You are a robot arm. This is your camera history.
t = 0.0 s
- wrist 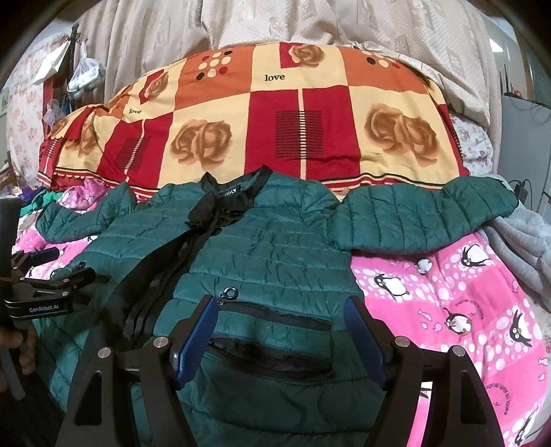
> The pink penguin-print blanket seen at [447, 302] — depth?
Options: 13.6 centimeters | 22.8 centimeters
22.8 centimeters
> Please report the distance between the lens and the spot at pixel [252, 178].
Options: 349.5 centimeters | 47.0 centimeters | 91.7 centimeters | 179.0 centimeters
47.0 centimeters
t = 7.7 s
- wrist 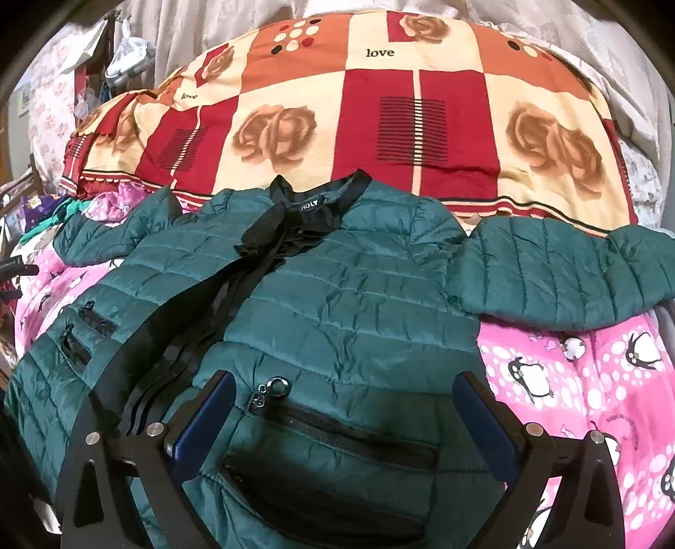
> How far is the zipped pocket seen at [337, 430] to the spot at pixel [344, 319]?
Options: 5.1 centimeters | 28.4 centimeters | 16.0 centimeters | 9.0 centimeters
9.0 centimeters
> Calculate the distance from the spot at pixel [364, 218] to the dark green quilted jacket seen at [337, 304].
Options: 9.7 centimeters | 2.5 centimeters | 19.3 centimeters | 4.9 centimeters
19.3 centimeters
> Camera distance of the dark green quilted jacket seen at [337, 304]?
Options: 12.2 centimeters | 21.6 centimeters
21.6 centimeters
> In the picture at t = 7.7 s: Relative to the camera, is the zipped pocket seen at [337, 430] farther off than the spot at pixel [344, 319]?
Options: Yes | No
No
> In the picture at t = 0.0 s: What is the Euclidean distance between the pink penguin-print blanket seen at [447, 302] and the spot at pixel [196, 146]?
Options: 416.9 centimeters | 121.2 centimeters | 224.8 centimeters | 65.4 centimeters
65.4 centimeters
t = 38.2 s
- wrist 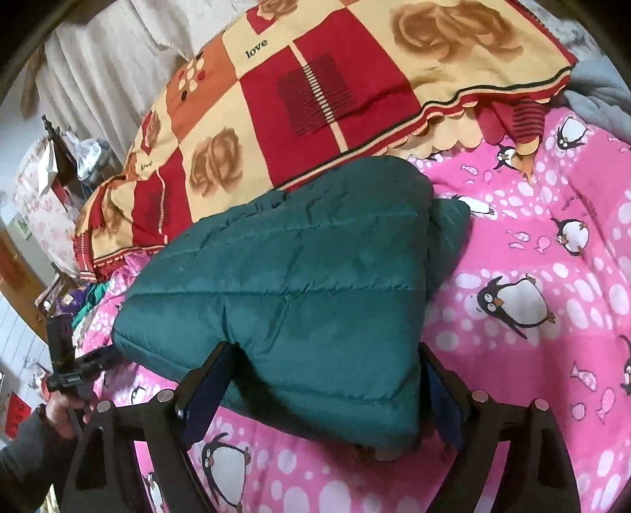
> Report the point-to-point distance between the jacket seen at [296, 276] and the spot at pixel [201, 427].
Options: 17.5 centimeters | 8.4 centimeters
8.4 centimeters
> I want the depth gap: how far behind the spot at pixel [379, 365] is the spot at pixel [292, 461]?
2.4 centimeters
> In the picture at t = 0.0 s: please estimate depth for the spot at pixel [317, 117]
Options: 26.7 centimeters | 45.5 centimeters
45.5 centimeters
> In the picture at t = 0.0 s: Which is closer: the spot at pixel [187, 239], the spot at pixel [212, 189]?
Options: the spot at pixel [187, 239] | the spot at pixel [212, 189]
the spot at pixel [187, 239]
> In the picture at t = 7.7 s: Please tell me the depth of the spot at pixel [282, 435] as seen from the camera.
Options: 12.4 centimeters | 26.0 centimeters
12.4 centimeters
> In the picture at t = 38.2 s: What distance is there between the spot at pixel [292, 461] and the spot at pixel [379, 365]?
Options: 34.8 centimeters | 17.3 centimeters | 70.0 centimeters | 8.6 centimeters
8.6 centimeters
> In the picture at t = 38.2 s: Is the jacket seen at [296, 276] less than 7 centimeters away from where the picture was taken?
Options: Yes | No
No
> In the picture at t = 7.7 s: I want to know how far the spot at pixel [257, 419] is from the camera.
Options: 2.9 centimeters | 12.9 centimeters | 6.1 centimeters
12.9 centimeters
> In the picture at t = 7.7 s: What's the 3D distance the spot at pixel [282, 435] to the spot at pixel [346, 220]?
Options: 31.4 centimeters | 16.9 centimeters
31.4 centimeters
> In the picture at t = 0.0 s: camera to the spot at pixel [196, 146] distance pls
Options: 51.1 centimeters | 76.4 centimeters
51.1 centimeters
